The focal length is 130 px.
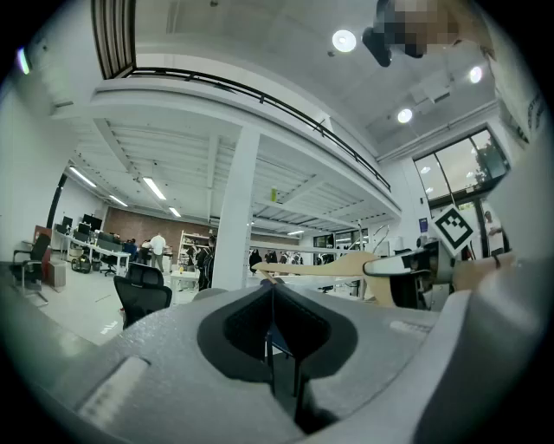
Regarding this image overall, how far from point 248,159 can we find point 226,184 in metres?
2.061

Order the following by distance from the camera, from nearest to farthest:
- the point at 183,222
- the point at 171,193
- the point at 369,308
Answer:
the point at 369,308
the point at 171,193
the point at 183,222

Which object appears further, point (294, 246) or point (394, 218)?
point (394, 218)

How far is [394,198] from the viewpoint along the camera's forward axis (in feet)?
10.403

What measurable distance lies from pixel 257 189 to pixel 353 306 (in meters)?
3.283

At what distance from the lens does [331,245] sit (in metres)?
2.526

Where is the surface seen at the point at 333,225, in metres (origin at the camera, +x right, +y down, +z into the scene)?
(0.985, 0.077, 2.067)

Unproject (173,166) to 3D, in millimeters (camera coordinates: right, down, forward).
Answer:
(-2151, -1141, 2265)

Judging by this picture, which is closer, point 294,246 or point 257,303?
point 257,303

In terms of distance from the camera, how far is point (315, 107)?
9.570 ft

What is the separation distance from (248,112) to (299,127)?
0.700 metres

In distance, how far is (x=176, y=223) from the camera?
16.145ft

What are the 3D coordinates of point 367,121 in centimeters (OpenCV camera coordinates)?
(303.0, -322.0, 312.4)

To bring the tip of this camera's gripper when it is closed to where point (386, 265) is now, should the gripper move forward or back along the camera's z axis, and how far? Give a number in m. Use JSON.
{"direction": "forward", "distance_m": 0.055}

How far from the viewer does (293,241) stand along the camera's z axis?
17.257ft

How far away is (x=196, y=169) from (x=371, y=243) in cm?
618.3

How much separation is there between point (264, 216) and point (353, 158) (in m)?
2.876

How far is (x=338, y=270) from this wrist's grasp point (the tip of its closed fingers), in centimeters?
16.0

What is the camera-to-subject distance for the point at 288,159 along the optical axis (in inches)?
69.64

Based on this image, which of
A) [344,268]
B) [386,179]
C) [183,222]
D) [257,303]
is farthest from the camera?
[183,222]

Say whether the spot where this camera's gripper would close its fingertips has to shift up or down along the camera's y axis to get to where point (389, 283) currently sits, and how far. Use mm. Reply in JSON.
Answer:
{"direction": "down", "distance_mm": 54}

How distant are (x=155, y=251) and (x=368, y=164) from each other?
310.19 inches

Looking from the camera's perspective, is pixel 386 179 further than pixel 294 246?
Yes

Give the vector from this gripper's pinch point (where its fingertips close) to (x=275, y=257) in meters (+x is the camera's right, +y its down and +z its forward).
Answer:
(0.008, 0.497, 1.757)

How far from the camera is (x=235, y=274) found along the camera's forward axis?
3.050 ft

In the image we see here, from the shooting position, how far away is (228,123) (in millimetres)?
1210

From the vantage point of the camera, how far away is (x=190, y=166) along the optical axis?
7.624ft
